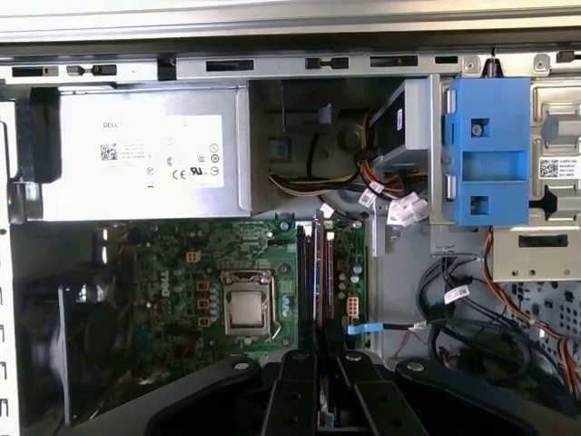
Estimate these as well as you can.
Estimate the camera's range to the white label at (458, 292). About 33.1 centimetres
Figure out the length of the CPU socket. About 6.5 centimetres
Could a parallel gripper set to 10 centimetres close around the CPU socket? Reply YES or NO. YES
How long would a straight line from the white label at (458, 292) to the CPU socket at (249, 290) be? About 19.9 centimetres
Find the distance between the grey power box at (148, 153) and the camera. About 21.5 centimetres
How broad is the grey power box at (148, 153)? About 7.6 centimetres
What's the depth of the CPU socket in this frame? About 35.8 centimetres
